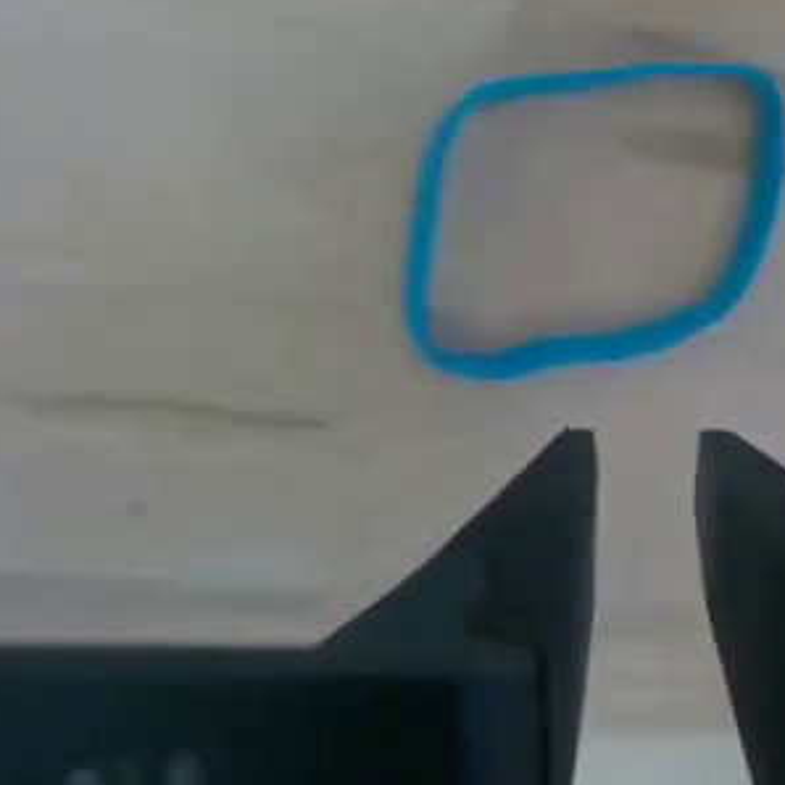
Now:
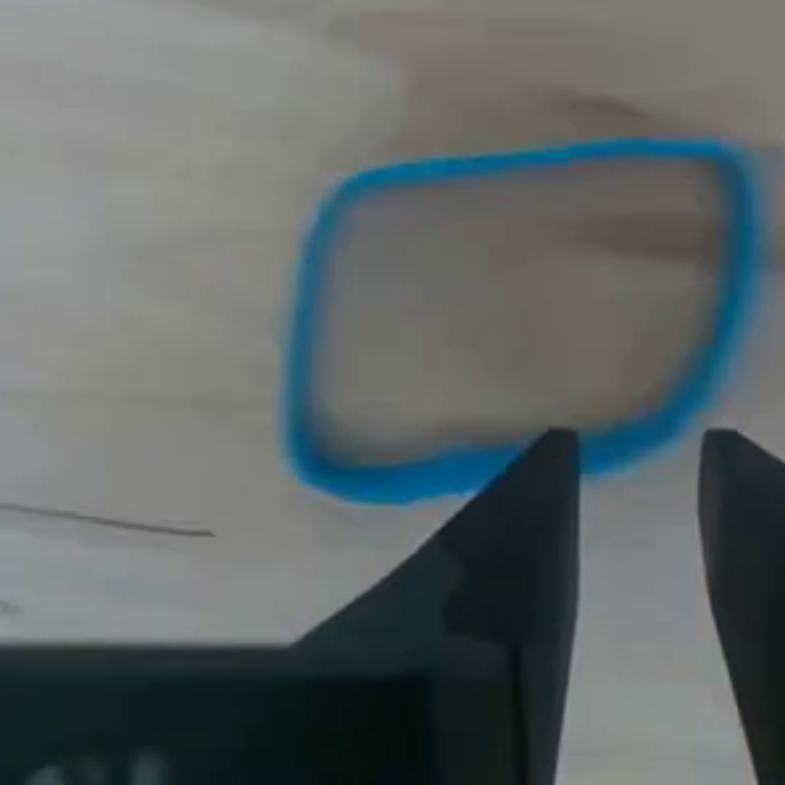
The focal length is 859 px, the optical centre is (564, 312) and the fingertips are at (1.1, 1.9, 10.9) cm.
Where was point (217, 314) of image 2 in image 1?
[351, 217]
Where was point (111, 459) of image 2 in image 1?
[253, 354]
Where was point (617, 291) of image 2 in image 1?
[672, 195]
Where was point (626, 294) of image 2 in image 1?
[679, 198]
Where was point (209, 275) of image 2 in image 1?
[345, 181]
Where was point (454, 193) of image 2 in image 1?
[547, 108]
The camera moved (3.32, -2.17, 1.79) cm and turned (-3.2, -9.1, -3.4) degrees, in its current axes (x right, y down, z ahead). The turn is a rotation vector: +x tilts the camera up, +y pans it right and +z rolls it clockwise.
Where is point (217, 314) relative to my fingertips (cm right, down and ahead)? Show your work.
Same point in image 1: (351, 217)
Lens distortion: small
Corrected for the turn = (351, 217) rotated by (3.2, 9.1, 3.4) degrees = (498, 163)
Disparity in x = 498 - 217 = 281 px
Pixels from centre = 498 - 564 = -66 px
Depth = (focal length * move right - pixels from centre * move ahead) / disparity = (859 * 3.32 - (-66) * 1.79) / 281 = (2851.88 - (-118.14)) / 281 = 2970.02 / 281 = 10.6 cm
Right of the camera = (x - centre x) * depth / focal length = (217 - 564) * 10.6 / 859 = -4.3 cm
Down from the camera = (y - centre y) * depth / focal length = (314 - 312) * 10.6 / 859 = 0.0 cm
Offset = (right, down, depth) - fingertips = (-4.3, 0.0, 10.6) - (1.1, 1.9, 10.9) = (-5.4, -1.9, -0.3) cm
Would closing now pinch that exact spot? no
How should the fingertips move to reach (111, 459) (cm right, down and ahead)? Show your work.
Same point in image 1: (253, 354)
Lens distortion: small
Corrected for the turn = (253, 354) rotated by (3.2, 9.1, 3.4) degrees = (400, 291)
Disparity in x = 400 - 111 = 289 px
Pixels from centre = 400 - 564 = -164 px
Depth = (focal length * move right - pixels from centre * move ahead) / disparity = (859 * 3.32 - (-164) * 1.79) / 289 = (2851.88 - (-293.56)) / 289 = 3145.44 / 289 = 10.9 cm
Right of the camera = (x - centre x) * depth / focal length = (111 - 564) * 10.9 / 859 = -5.7 cm
Down from the camera = (y - centre y) * depth / focal length = (459 - 312) * 10.9 / 859 = 1.9 cm
Offset = (right, down, depth) - fingertips = (-5.7, 1.9, 10.9) - (1.1, 1.9, 10.9) = (-6.8, 0.0, 0.0) cm
Would closing now pinch that exact spot? no
